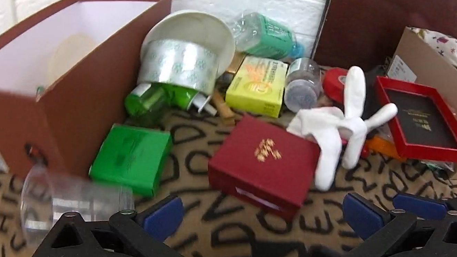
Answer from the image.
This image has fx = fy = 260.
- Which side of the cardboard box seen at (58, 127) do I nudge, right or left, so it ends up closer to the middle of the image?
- Left
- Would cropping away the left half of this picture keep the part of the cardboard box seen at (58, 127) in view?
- No
